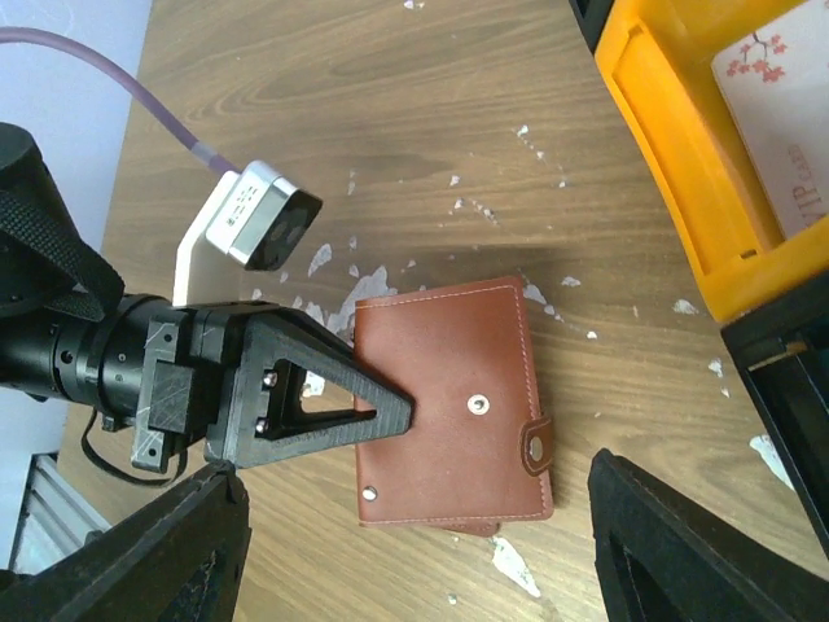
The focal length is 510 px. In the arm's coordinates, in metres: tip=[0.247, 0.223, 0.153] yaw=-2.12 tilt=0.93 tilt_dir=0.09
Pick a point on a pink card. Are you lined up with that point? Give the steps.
Pink card: at (772, 74)
Where the gripper would land if lowered straight down: (639, 457)
Offset right in the image ≈ 0.066 m
Offset up in the image ≈ 0.135 m
Image right, in the arm's axes = (cos(yaw), sin(yaw)) = (cos(-2.12), sin(-2.12)) = (-0.522, -0.853)
Image up, in the arm's axes = (-sin(yaw), cos(yaw)) = (0.853, -0.522)
Move = offset right × image right + offset up × image up = 0.066 × (-0.522, -0.853) + 0.135 × (0.853, -0.522) = (0.081, -0.127) m
Goal = tip + move = (0.247, 0.223) + (0.081, -0.127) = (0.328, 0.096) m
Distance to move = √(0.081² + (-0.127)²) = 0.151 m
Lined up (within 0.02 m)? 0.151 ≥ 0.02, so no
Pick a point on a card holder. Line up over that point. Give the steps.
Card holder: at (468, 472)
Where the gripper would land if lowered straight down: (639, 457)
Offset right in the image ≈ -0.062 m
Offset up in the image ≈ -0.005 m
Image right, in the arm's axes = (cos(yaw), sin(yaw)) = (cos(-2.12), sin(-2.12)) = (-0.522, -0.853)
Image up, in the arm's axes = (-sin(yaw), cos(yaw)) = (0.853, -0.522)
Move = offset right × image right + offset up × image up = -0.062 × (-0.522, -0.853) + (-0.005) × (0.853, -0.522) = (0.028, 0.055) m
Goal = tip + move = (0.247, 0.223) + (0.028, 0.055) = (0.275, 0.278) m
Distance to move = √(0.028² + 0.055²) = 0.062 m
Lined up to begin with (within 0.02 m)? 0.062 ≥ 0.02, so no
